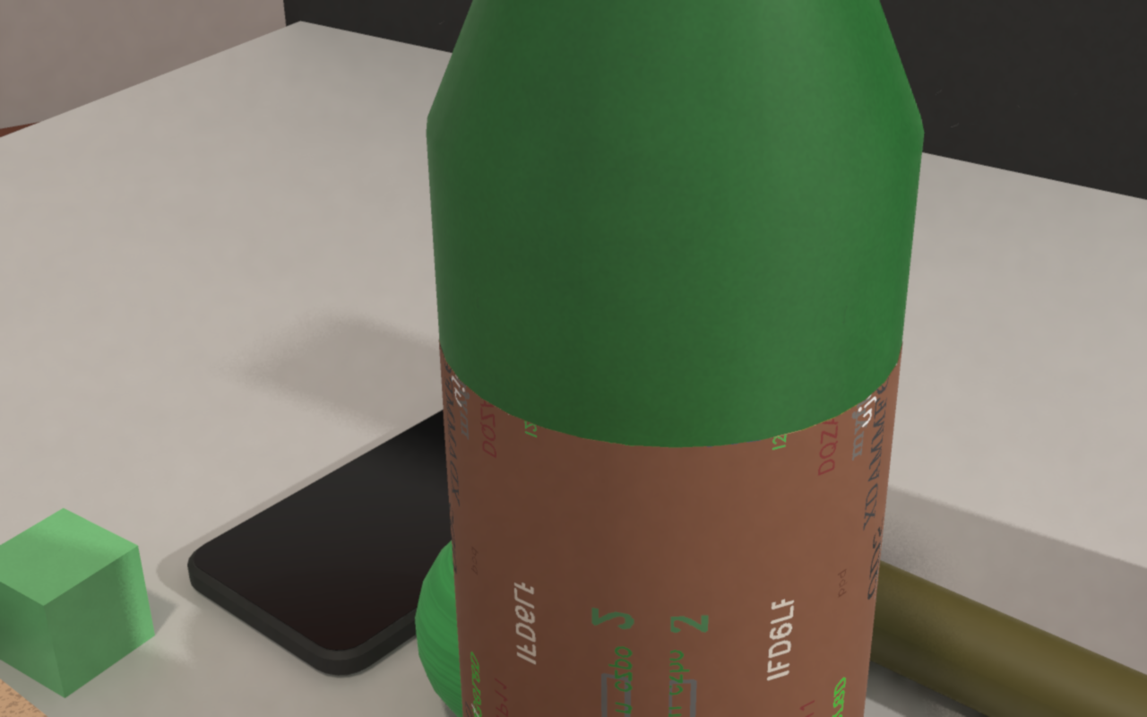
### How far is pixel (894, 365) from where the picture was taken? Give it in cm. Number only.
24.4

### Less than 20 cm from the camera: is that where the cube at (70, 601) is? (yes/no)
no

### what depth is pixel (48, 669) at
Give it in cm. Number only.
39.9

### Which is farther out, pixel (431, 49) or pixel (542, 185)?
pixel (431, 49)

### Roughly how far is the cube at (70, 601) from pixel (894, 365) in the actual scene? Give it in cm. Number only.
23.9

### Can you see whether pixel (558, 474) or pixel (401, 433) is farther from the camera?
pixel (401, 433)

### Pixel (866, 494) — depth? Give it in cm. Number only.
24.7

